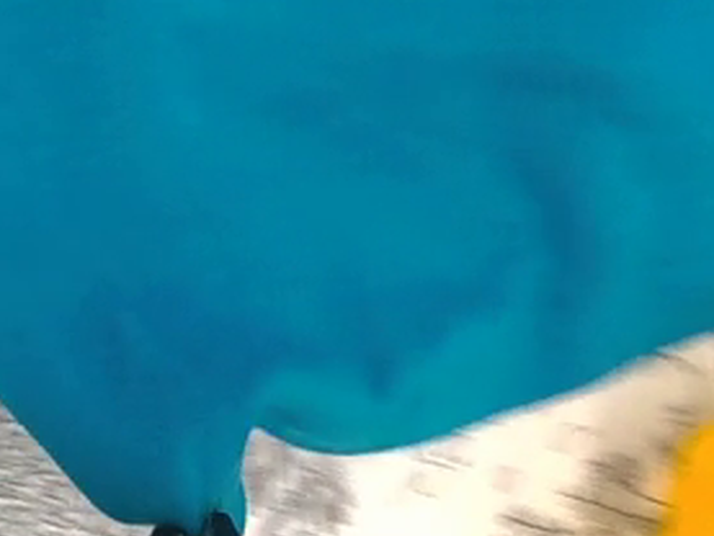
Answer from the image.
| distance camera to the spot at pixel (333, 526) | 214 millimetres |
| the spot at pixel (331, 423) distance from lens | 201 millimetres |
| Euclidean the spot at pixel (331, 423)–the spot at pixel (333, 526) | 27 millimetres |
